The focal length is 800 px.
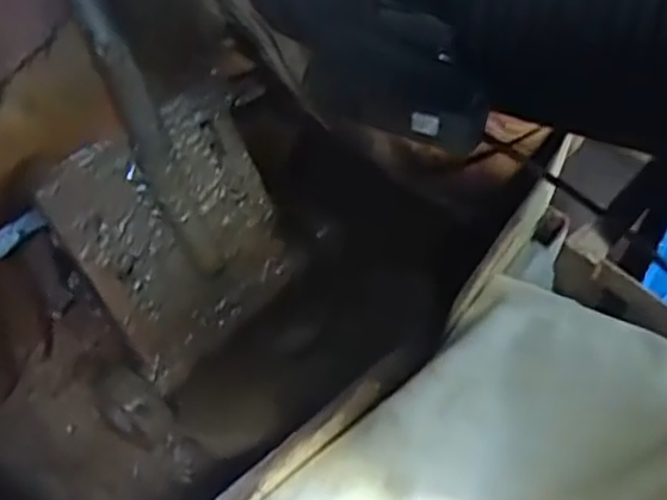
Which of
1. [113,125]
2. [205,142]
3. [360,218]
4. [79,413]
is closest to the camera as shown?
[113,125]

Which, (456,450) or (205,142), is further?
(205,142)

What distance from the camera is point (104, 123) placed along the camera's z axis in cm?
51.0

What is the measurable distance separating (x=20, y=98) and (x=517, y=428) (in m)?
0.337

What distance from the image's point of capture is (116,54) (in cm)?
45.9

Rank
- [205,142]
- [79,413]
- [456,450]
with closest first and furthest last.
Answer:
[456,450] → [205,142] → [79,413]

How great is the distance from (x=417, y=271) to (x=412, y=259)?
0.61 inches

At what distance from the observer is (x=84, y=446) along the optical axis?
61.3cm

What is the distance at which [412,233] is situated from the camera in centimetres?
68.8

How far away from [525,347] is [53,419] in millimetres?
371

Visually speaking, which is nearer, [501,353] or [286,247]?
[501,353]

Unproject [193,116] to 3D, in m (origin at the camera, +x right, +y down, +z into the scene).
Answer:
(-0.097, -0.093, 0.558)

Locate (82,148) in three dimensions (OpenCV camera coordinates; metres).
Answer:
(-0.158, -0.064, 0.508)

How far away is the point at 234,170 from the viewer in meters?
0.588

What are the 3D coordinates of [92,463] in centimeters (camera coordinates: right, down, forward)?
(-18.1, 16.1, 60.4)

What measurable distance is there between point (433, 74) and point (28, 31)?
25.1 cm

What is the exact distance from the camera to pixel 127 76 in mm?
472

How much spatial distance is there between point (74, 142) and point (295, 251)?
7.91 inches

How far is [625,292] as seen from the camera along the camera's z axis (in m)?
0.727

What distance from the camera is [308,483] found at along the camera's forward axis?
414 millimetres

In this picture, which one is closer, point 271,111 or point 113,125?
point 113,125

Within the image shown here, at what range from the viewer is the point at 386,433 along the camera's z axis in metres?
0.433

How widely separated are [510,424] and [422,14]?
9.71 inches
